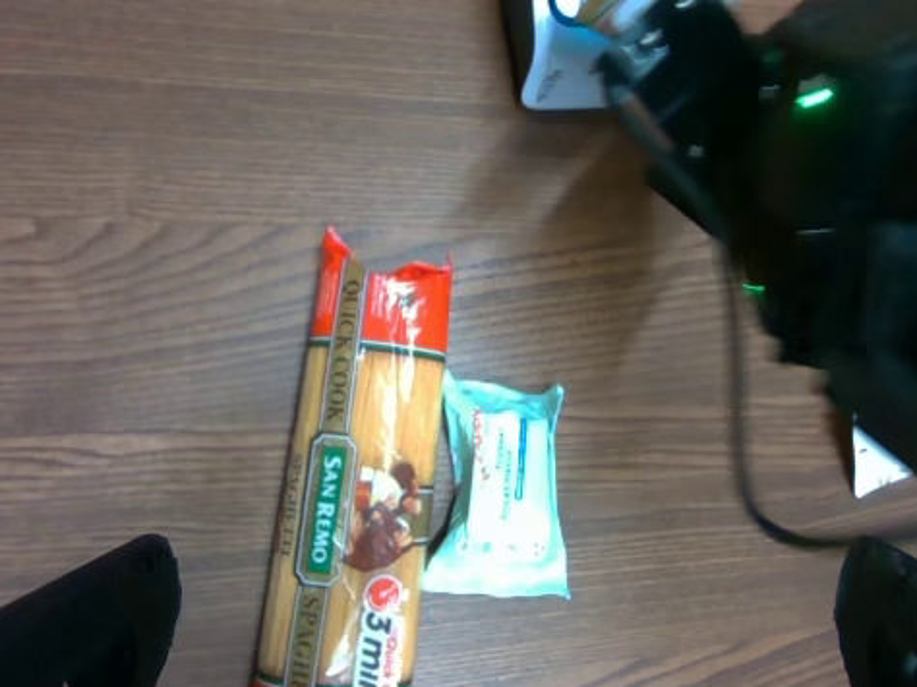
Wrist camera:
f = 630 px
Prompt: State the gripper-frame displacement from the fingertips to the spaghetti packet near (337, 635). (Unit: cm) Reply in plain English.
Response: It needs 8.3 cm to the left, 20.5 cm down and 15.6 cm forward.

